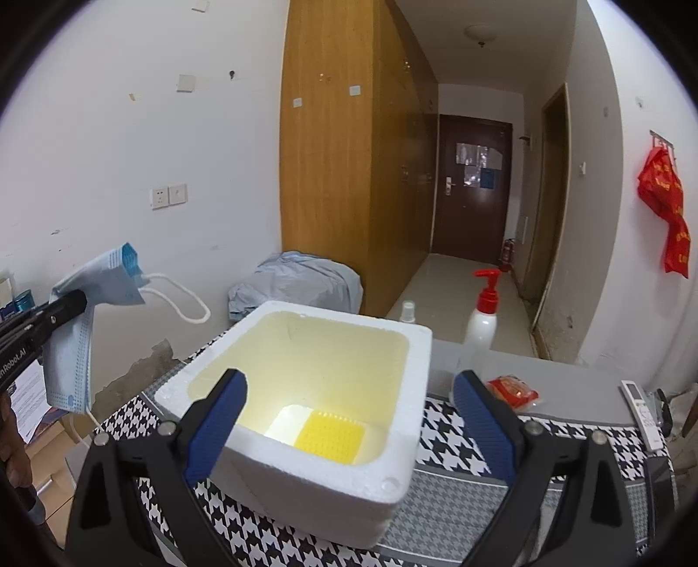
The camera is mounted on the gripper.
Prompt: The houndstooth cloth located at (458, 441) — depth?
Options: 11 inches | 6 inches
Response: 11 inches

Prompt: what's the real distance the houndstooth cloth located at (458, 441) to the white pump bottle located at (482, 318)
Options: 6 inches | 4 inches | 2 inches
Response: 6 inches

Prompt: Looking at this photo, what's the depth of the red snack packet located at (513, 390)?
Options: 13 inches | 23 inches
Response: 13 inches

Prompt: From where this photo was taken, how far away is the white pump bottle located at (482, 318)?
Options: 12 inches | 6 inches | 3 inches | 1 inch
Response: 12 inches

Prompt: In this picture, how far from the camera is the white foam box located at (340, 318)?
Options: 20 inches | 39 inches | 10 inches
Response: 10 inches

